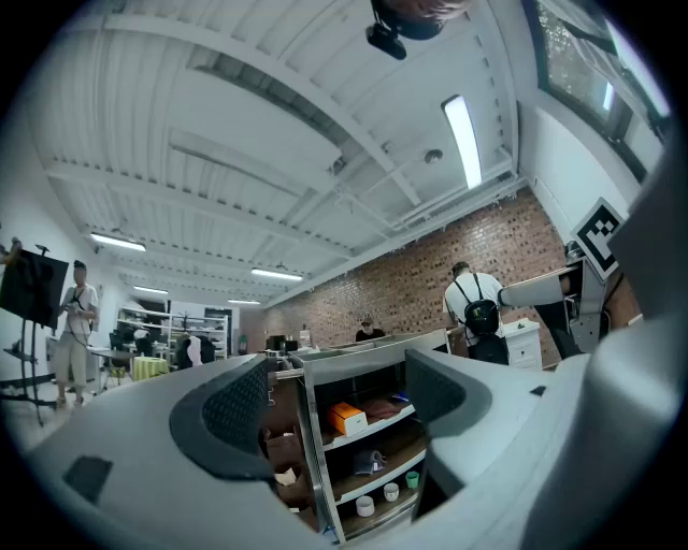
Input: Let me know the depth of pixel x=262, y=260. [feet] Digits only.
Output: 11.8
Input: 3.6ft: is the box at x=347, y=417 farther than that from the camera? (Y/N)
Output: N
